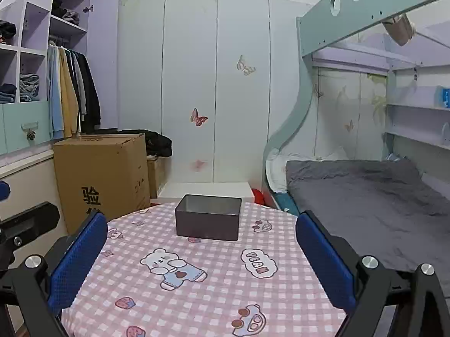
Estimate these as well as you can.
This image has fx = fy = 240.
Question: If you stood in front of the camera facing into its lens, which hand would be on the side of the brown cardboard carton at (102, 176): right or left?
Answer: Right

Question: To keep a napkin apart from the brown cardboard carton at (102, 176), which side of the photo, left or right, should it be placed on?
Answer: Right

